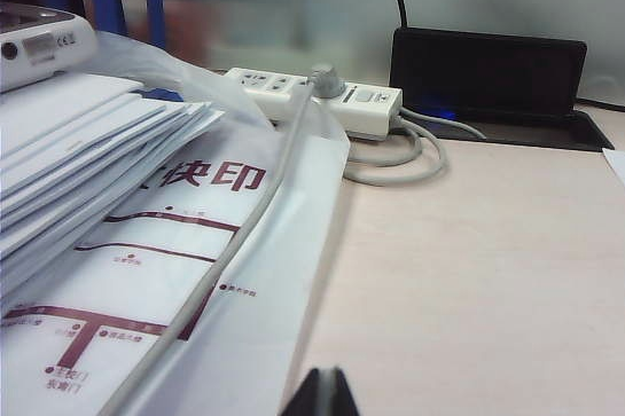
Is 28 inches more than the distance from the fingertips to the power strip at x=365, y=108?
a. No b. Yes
b

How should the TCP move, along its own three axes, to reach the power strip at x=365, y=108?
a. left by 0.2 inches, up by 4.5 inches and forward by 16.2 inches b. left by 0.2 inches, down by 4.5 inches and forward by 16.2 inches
b

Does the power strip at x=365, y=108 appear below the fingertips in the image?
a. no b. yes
a

